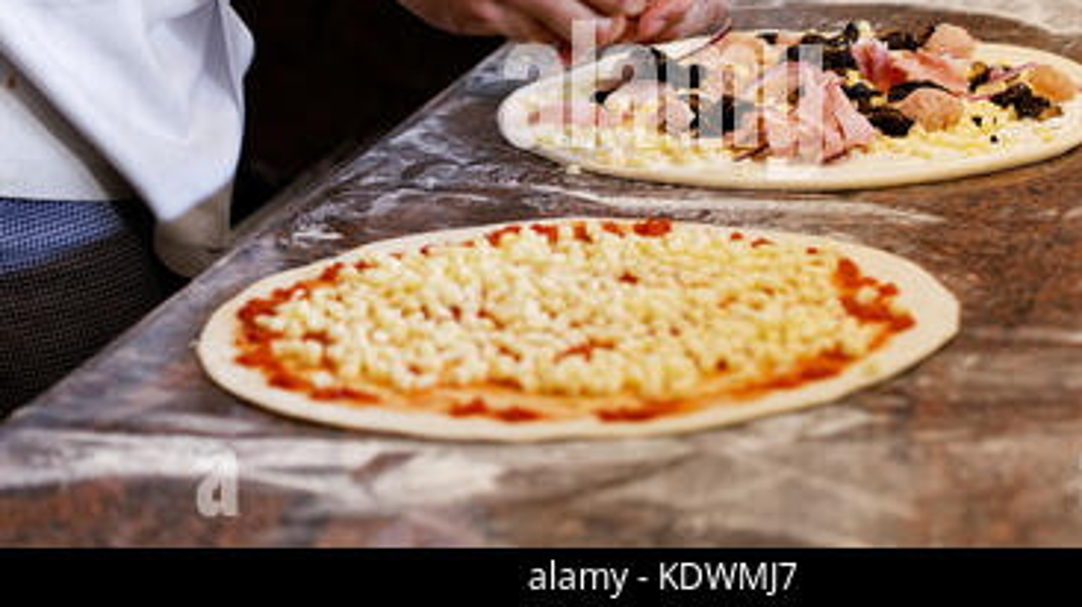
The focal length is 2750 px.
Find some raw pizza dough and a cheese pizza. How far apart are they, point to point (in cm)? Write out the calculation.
Raw pizza dough: at (588, 425), depth ≈ 106.0 cm
Cheese pizza: at (576, 331), depth ≈ 113.0 cm
Offset in the image plane ≈ 3.2 cm
Depth offset = 113.0 − 106.0 = 7.0 cm
Distance = √(offset in the image plane² + depth offset²) = √(3.2² + 7.0²) = 7.7 cm
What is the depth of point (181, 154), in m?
1.360
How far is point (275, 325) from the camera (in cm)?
115.2
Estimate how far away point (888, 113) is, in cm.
136.8
